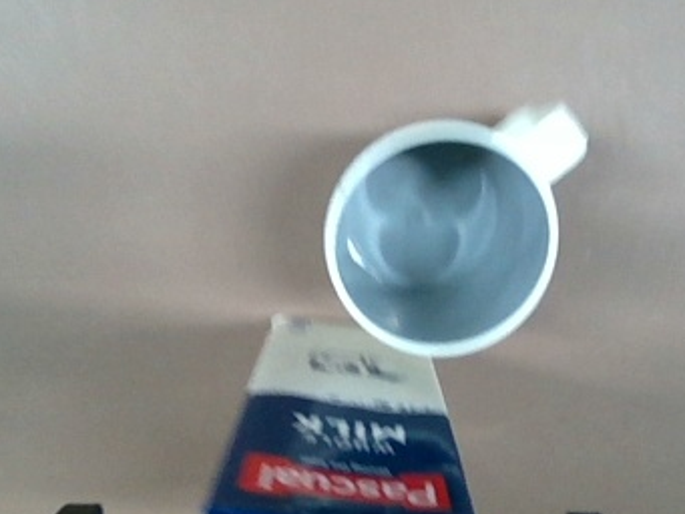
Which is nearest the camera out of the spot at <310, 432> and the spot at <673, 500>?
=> The spot at <310, 432>
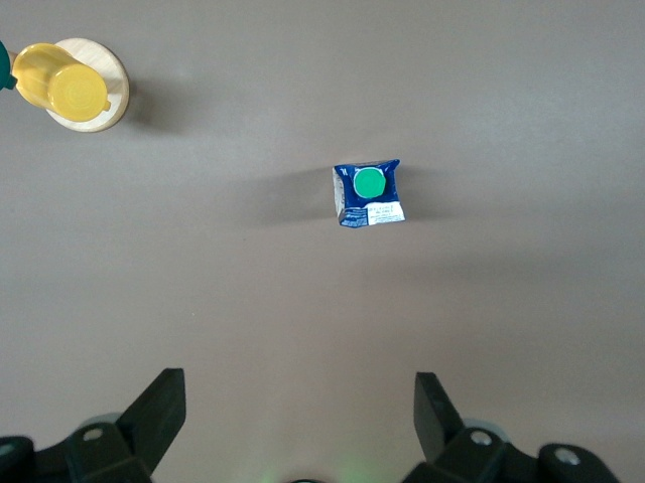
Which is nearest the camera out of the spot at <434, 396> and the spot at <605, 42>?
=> The spot at <434, 396>
